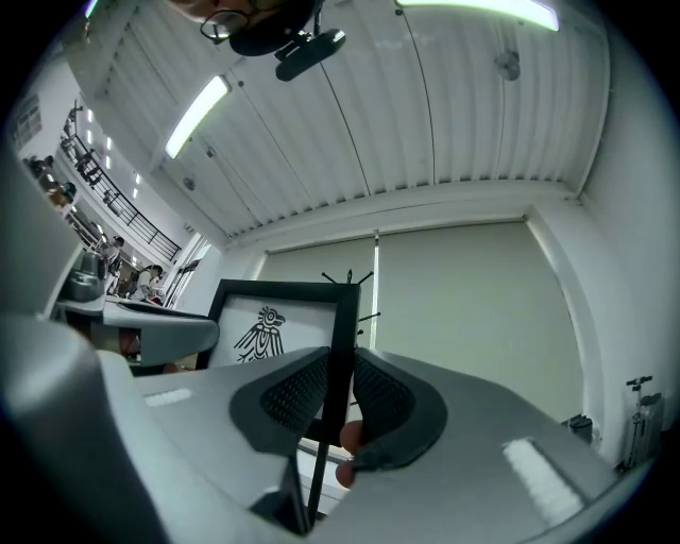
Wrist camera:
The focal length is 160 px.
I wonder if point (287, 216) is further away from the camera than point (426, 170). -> Yes
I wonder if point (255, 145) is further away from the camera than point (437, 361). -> Yes
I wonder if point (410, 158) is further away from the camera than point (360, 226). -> No
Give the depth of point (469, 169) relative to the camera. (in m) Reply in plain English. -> Somewhere near 1.19 m.
